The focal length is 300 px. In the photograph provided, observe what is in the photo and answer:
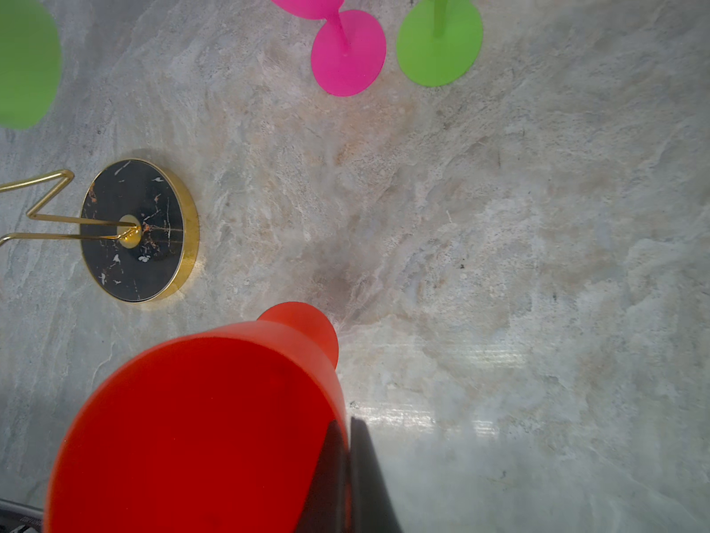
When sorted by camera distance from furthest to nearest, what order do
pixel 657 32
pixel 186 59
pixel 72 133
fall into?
pixel 72 133 → pixel 186 59 → pixel 657 32

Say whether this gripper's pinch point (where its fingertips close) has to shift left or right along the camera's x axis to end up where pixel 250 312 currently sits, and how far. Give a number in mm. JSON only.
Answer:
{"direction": "left", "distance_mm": 112}

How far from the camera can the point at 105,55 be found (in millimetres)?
355

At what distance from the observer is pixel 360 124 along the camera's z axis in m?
0.291

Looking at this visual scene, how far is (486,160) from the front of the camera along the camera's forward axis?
268 mm

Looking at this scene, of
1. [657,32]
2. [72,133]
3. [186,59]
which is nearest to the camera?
[657,32]

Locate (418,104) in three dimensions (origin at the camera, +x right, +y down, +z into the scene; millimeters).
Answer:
(58, -141, 279)

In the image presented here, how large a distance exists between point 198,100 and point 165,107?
0.044m

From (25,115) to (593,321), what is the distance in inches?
17.42

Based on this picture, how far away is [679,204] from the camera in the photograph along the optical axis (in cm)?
24.0

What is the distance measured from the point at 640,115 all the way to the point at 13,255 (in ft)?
2.406

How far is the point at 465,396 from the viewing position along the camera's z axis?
0.922 feet

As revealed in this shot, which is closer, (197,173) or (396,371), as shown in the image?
(396,371)

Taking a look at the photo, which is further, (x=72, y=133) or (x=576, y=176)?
(x=72, y=133)

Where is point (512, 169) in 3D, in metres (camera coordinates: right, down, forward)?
(0.137, -0.080, 0.264)

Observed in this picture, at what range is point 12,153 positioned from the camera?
0.397 meters

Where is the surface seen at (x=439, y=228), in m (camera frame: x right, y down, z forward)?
(0.078, -0.033, 0.279)

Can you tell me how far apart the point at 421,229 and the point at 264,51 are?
23.9 centimetres

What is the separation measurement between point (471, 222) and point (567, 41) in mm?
155

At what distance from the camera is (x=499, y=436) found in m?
0.276

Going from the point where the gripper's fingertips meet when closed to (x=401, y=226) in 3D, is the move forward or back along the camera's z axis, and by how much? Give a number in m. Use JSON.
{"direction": "forward", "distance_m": 0.193}

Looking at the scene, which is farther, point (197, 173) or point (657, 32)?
point (197, 173)

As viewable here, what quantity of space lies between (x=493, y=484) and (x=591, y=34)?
1.217 ft

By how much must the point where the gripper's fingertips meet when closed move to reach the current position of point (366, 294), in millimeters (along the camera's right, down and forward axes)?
(14, -24, 203)

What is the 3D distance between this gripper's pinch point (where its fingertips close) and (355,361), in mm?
212

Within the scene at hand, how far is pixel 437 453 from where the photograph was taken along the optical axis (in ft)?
0.947

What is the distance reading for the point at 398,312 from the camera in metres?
0.291
